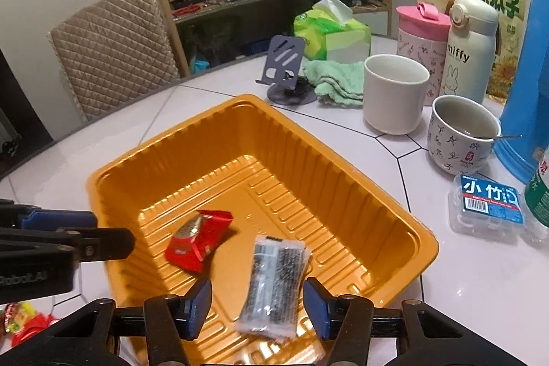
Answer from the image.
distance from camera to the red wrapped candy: 257 millimetres
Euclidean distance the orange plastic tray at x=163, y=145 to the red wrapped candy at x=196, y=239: 122 millimetres
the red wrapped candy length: 64 millimetres
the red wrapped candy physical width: 38 millimetres
